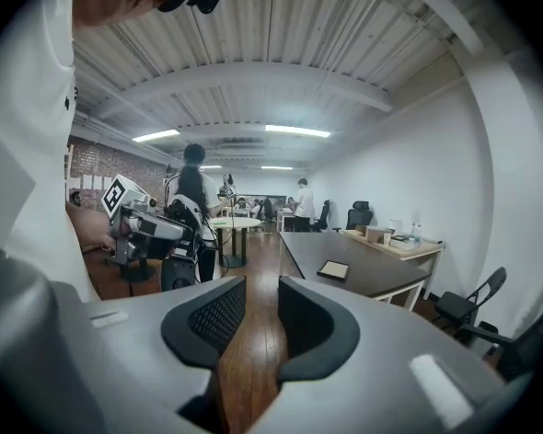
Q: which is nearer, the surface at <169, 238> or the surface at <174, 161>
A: the surface at <169, 238>
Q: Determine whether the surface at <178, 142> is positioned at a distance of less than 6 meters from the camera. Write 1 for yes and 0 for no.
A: 1
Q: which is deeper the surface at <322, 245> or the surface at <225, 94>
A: the surface at <225, 94>
